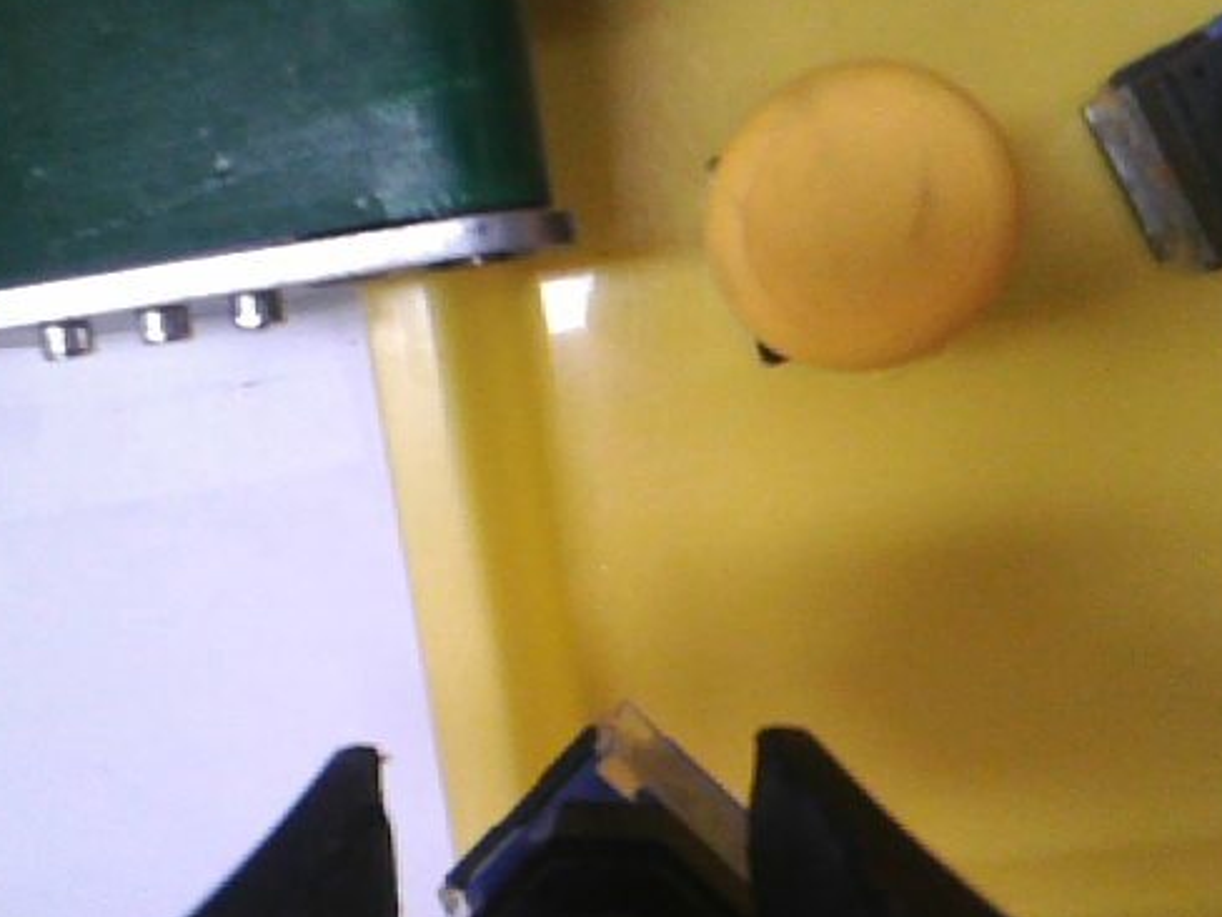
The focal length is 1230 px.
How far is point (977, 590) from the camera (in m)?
0.234
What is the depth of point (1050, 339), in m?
0.227
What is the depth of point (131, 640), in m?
0.254
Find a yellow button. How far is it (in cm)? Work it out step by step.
Pixel: (865, 189)
Endpoints: (742, 315), (984, 113)
Size in pixels = √((984 − 742)² + (315 − 113)²) = 315 px
True size ≈ 3.8 cm
Depth = focal length × true size / size in pixels = 1230 × 3.8 / 315 = 14.8 cm
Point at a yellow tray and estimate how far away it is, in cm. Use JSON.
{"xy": [1050, 564], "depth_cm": 23.2}
